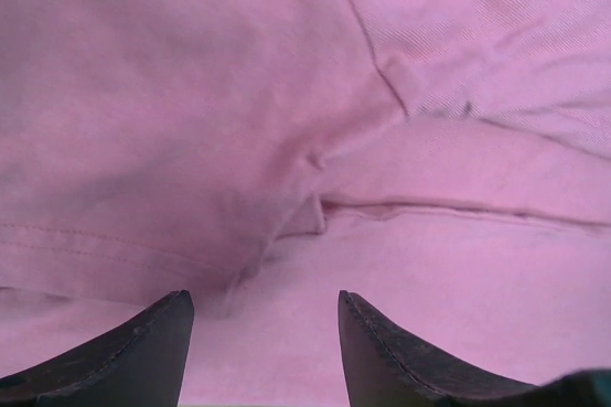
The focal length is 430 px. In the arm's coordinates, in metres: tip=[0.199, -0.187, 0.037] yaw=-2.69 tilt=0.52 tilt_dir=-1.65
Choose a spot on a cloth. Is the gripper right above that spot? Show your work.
Cloth: at (261, 148)
Going straight down, the gripper lands at: (247, 265)
Gap right in the picture ≈ 0.007 m
Gap up in the picture ≈ 0.047 m
Picture right, in the arm's axes = (cos(yaw), sin(yaw)) = (cos(-2.69), sin(-2.69)) = (-0.900, -0.436)
Picture up, in the arm's axes = (-sin(yaw), cos(yaw)) = (0.436, -0.900)
Move = gap right · picture right + gap up · picture up = 0.007 · (-0.900, -0.436) + 0.047 · (0.436, -0.900) = (0.014, -0.045) m
Goal = tip + move = (0.199, -0.187) + (0.014, -0.045) = (0.213, -0.232) m
Distance to move = √(0.014² + (-0.045)²) = 0.047 m
Lined up (within 0.02 m)? 0.047 ≥ 0.02, so no
